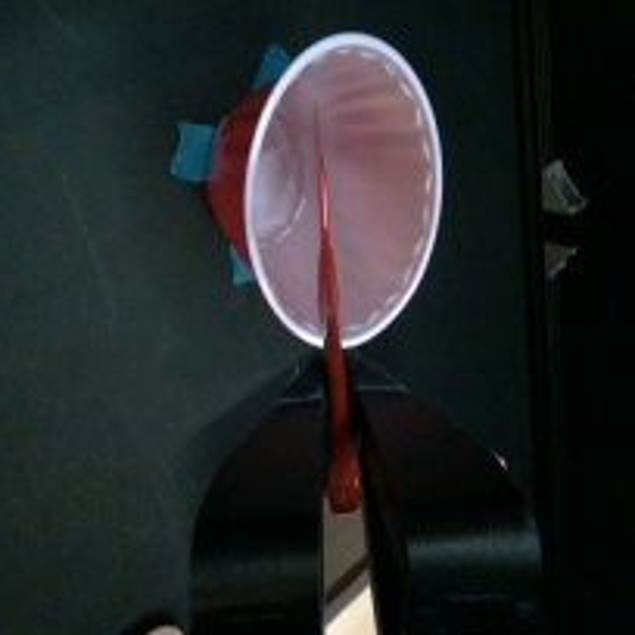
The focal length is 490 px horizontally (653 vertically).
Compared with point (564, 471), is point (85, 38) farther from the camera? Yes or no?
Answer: no
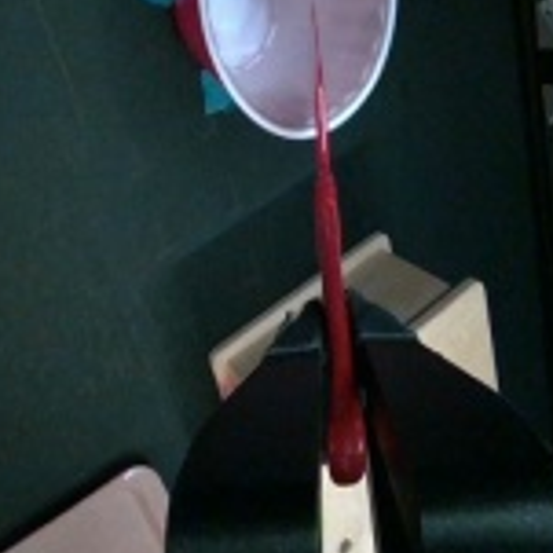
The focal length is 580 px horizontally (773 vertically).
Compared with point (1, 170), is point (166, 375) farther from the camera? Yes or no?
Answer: yes
